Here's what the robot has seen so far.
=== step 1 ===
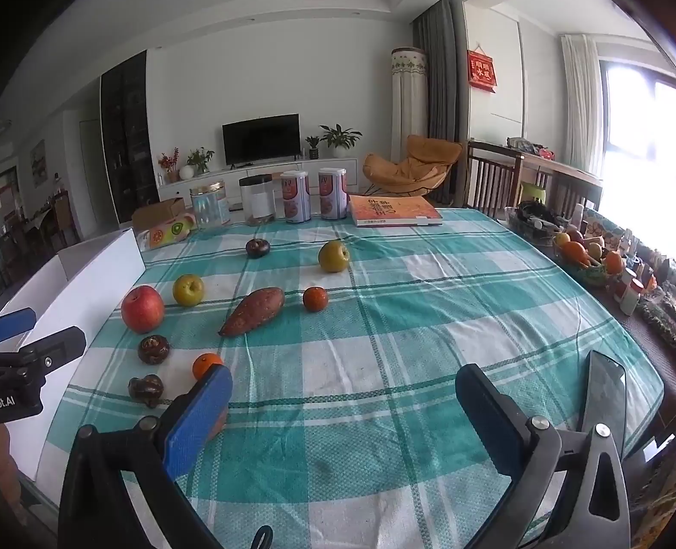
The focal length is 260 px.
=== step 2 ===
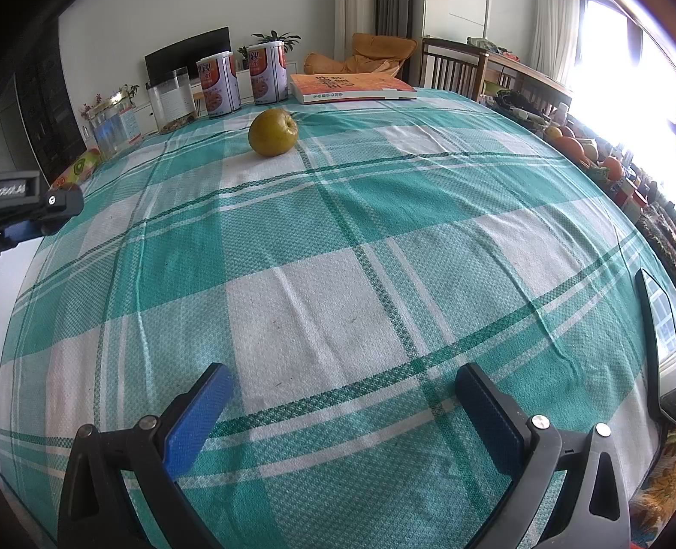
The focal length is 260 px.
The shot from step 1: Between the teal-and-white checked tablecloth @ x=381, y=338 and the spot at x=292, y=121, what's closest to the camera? the teal-and-white checked tablecloth @ x=381, y=338
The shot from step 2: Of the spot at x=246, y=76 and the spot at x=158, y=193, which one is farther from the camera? the spot at x=246, y=76
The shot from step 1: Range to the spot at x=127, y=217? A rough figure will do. roughly 256 cm
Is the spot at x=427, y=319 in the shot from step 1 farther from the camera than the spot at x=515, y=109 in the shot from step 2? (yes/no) no
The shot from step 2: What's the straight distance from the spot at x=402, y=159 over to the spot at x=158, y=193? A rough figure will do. roughly 24 cm
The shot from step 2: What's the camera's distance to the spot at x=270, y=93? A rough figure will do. roughly 37 cm
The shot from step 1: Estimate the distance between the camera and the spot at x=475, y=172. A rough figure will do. roughly 203 cm
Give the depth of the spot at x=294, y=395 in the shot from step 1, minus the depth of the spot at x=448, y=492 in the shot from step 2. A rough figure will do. 15 cm
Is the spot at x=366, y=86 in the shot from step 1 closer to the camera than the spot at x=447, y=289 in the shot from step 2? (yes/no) no
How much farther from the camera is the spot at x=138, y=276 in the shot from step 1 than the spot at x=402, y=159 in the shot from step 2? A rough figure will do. 20 cm
